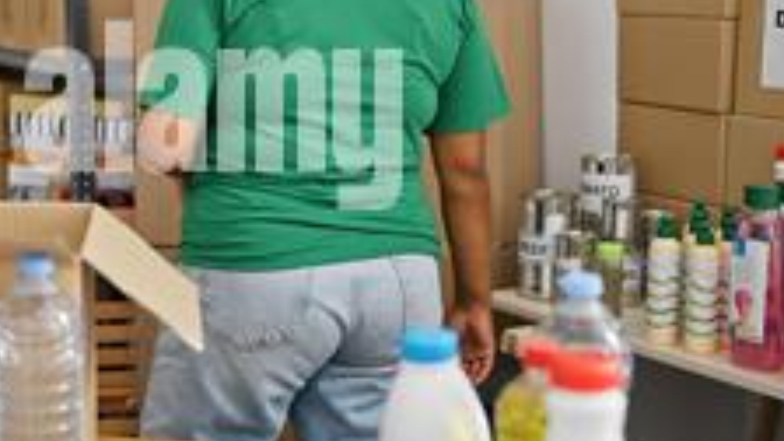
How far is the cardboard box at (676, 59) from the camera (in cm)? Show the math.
Opposite edges: (618, 64), (734, 64)
True span ~ 19.8 cm
Span in the image = 734 - 618 = 116 px
Focal length ~ 1680 px
Depth = focal length * true span / span in the image = 1680 * 19.8 / 116 = 286.8 cm
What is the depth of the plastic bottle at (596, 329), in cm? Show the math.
Opposite edges: (541, 325), (631, 381)
True span ~ 7.0 cm
Span in the image = sqrt((631 - 541)**2 + (381 - 325)**2) = 106 px
Depth = focal length * true span / span in the image = 1680 * 7.0 / 106 = 110.9 cm
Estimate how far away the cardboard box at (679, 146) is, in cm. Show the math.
Opposite edges: (618, 144), (726, 144)
True span ~ 18.7 cm
Span in the image = 726 - 618 = 108 px
Depth = focal length * true span / span in the image = 1680 * 18.7 / 108 = 290.9 cm
